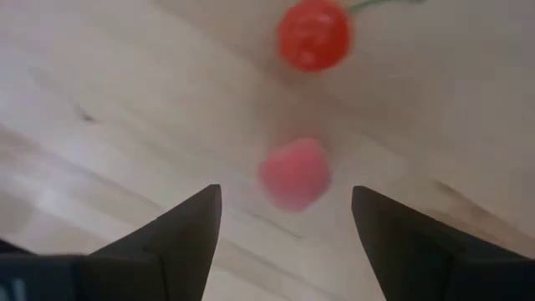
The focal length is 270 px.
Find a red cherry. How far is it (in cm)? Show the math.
Position in the image: (314, 26)
Edge pixels: (278, 35), (350, 35)
Apparent size = 350 - 278 = 72 px
True size ≈ 2.5 cm
Distance from the camera = focal length × true size / apparent size = 270 × 2.5 / 72 = 9.4 cm
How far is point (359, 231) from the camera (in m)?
0.103
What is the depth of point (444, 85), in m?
0.109
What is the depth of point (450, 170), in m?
0.125
